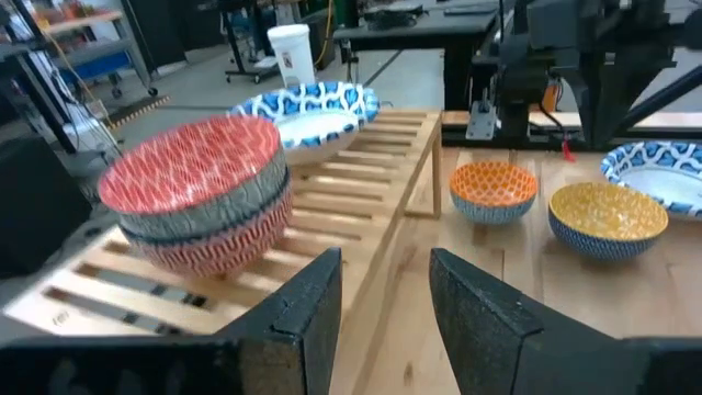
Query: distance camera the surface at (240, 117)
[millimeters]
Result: 284 mm
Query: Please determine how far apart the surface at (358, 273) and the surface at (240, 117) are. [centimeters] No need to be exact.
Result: 15 cm
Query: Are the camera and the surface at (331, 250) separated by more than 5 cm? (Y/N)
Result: Y
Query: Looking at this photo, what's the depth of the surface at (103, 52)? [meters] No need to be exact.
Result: 3.67 m
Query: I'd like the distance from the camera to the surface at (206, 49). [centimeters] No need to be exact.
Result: 558 cm
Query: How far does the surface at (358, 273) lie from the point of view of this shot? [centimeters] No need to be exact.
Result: 25 cm
